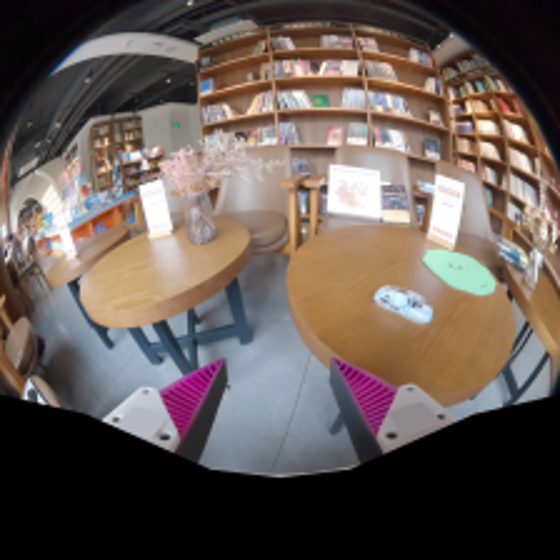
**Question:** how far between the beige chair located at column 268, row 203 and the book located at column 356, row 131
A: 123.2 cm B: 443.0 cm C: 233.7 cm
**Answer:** A

